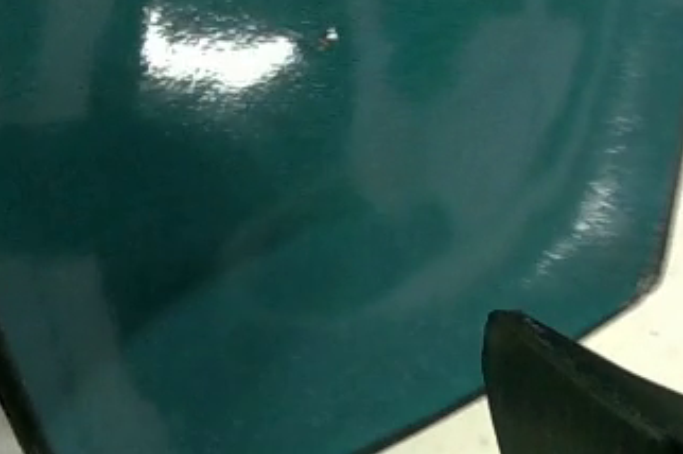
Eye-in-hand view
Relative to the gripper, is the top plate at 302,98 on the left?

no

